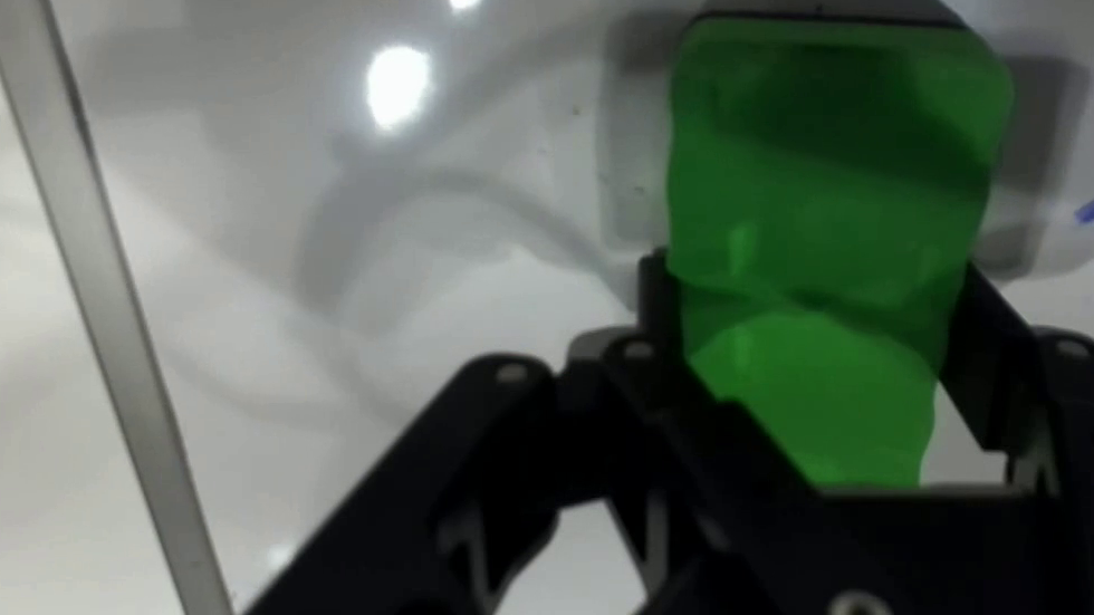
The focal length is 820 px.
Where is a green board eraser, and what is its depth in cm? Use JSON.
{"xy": [834, 135], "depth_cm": 13.5}
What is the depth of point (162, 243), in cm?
16.7
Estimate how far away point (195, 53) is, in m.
0.15
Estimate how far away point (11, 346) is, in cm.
18.0
